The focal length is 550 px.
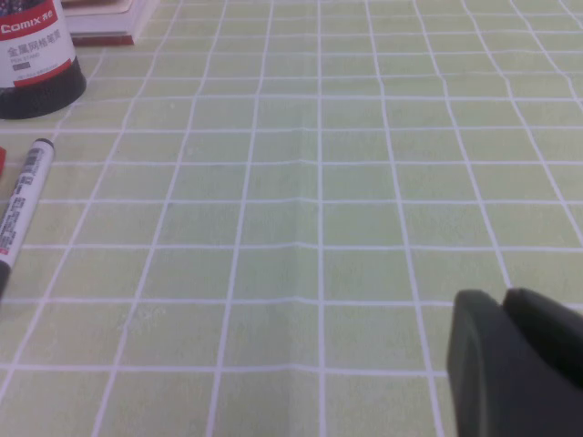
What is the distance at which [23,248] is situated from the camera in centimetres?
31.6

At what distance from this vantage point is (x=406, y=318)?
0.881 feet

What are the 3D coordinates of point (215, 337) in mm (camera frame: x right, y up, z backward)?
(-33, -54, -265)

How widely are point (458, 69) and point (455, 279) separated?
0.747 ft

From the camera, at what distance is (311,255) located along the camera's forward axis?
0.302 meters

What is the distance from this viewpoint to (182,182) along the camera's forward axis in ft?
1.165

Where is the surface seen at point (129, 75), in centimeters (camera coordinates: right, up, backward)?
(-12.9, 12.6, -46.4)

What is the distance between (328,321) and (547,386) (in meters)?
0.198

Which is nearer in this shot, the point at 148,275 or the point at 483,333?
the point at 483,333

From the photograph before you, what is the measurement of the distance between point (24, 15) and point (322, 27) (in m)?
0.257

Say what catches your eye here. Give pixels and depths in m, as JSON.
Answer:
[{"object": "desk", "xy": [319, 228], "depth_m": 0.318}]

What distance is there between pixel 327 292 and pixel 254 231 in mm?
62

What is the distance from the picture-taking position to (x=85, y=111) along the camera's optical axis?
424 mm

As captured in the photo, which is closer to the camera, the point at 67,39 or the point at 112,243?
the point at 112,243

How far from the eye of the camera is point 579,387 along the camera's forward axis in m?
0.073

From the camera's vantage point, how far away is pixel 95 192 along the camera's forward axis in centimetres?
35.1

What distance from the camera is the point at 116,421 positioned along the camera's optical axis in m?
0.236

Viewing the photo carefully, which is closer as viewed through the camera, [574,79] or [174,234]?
[174,234]
